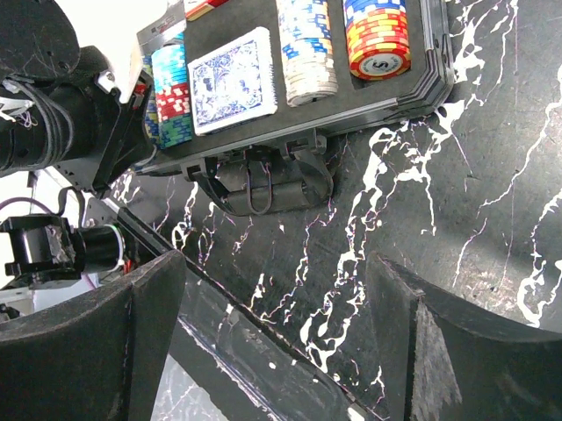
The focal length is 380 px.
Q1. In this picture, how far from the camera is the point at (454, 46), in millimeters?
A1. 262 mm

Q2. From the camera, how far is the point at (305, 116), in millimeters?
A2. 279 mm

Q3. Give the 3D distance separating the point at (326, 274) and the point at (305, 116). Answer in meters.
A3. 0.139 m

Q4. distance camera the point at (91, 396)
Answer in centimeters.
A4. 8.1 cm

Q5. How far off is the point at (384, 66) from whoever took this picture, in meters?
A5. 0.246 m

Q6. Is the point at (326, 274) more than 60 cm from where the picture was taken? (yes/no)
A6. no

